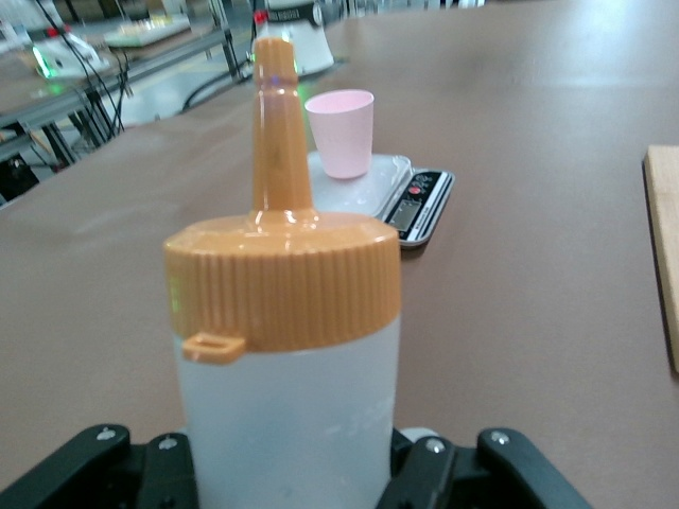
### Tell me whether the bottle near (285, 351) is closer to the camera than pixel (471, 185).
yes

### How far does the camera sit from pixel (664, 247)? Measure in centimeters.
~35.6 centimeters

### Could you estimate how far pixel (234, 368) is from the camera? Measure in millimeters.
~73 millimeters

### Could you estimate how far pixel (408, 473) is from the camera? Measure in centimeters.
~9.9 centimeters

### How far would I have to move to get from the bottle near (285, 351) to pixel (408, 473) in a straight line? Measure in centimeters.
~5.2 centimeters

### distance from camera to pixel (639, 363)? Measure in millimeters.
~293 millimeters

